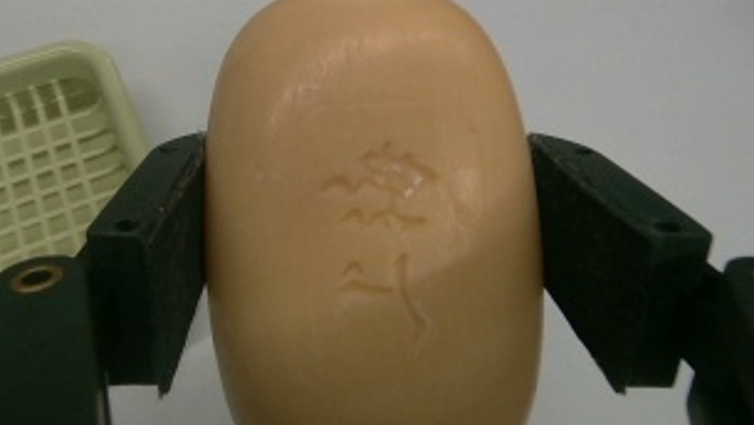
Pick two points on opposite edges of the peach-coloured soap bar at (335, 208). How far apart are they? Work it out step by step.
Physical span: about 5.2 cm
Edge pixels: (208, 208), (535, 208)
Span in the image = 535 - 208 = 327 px
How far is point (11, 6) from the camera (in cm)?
26.5
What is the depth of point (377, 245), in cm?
7.7
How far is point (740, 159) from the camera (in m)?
0.251
